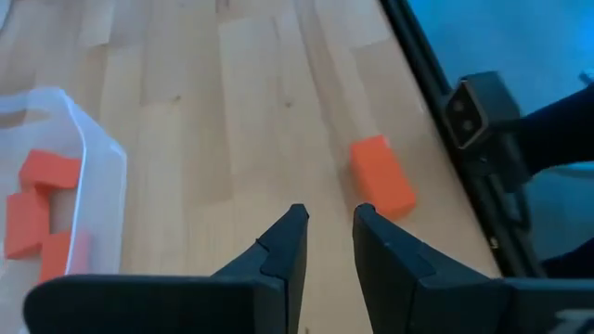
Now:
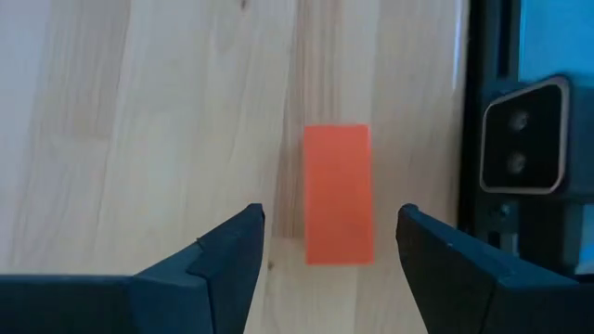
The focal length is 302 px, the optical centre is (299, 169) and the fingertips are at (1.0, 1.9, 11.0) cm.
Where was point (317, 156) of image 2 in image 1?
[362, 157]
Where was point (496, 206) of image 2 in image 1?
[477, 159]
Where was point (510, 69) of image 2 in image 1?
[447, 90]
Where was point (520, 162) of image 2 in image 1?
[469, 124]
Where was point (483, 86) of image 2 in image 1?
[437, 102]
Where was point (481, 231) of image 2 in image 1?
[475, 176]
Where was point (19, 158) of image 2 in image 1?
[180, 225]
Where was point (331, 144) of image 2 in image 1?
[367, 149]
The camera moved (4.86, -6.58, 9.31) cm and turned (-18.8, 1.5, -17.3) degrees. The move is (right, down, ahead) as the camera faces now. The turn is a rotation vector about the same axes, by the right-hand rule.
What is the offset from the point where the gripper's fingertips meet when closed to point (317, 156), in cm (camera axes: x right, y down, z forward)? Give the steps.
Same point in image 1: (362, 157)
Lens distortion: small
With the camera's turn undone = (362, 157) rotated by (18.8, -1.5, 17.3) degrees = (374, 75)
Disparity in y = 75 - 156 = -81 px
Pixels from centre = 75 - 169 = -94 px
Depth = (focal length * move down - pixels from centre * move ahead) / disparity = (302 * (-6.58) - (-94) * 9.31) / (-81) = (-1987.16 - (-875.14)) / (-81) = -1112.02 / (-81) = 13.7 cm
Right of the camera = (x - centre x) * depth / focal length = (317 - 299) * 13.7 / 302 = 0.8 cm
Down from the camera = (y - centre y) * depth / focal length = (156 - 169) * 13.7 / 302 = -0.6 cm
From the fingertips = (right, down, depth) - fingertips = (0.8, -0.6, 13.7) - (1.0, 1.9, 11.0) = (-0.2, -2.5, 2.7) cm
If I closed now, would that point be between the fingertips? no
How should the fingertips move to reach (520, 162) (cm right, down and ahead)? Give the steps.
Same point in image 1: (469, 124)
Lens distortion: small
With the camera's turn undone = (469, 124) rotated by (18.8, -1.5, 17.3) degrees = (493, 75)
Disparity in y = 75 - 162 = -87 px
Pixels from centre = 75 - 169 = -94 px
Depth = (focal length * move down - pixels from centre * move ahead) / disparity = (302 * (-6.58) - (-94) * 9.31) / (-87) = (-1987.16 - (-875.14)) / (-87) = -1112.02 / (-87) = 12.8 cm
Right of the camera ~ 9.5 cm
Down from the camera ~ -0.3 cm
From the fingertips = (right, down, depth) - fingertips = (9.5, -0.3, 12.8) - (1.0, 1.9, 11.0) = (8.5, -2.2, 1.8) cm
If I closed now, would that point be between the fingertips? no
